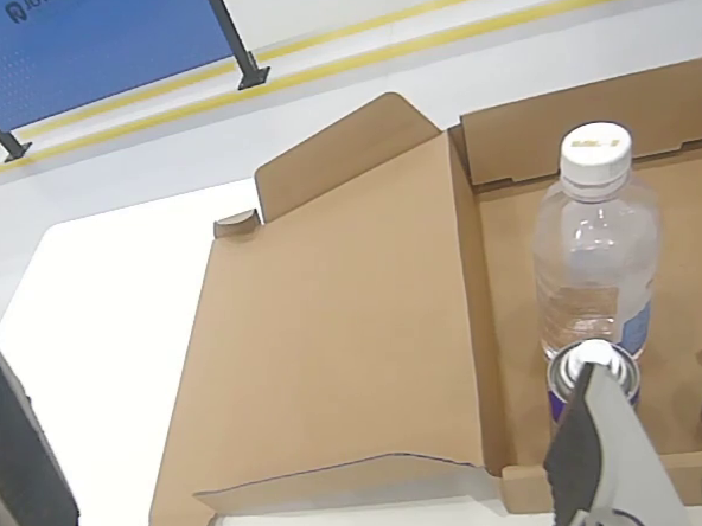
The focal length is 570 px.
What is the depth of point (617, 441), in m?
0.097
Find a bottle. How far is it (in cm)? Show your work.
Pixel: (598, 219)
Edges: (534, 239), (659, 239)
Size in pixels = 659 − 534 = 125 px
Actual size ≈ 6.1 cm
Depth = focal length × actual size / size in pixels = 570 × 6.1 / 125 = 27.8 cm
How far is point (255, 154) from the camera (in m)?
2.197
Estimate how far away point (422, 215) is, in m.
0.449
